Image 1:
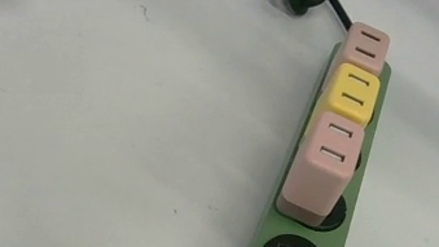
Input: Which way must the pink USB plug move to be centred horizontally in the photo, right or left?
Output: Left
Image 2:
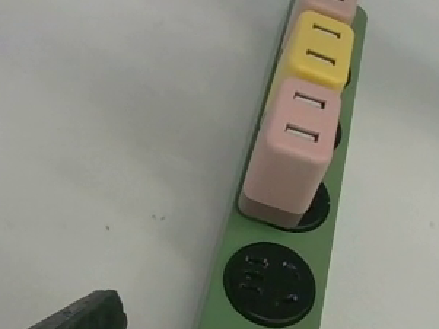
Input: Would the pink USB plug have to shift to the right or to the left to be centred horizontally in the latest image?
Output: Left
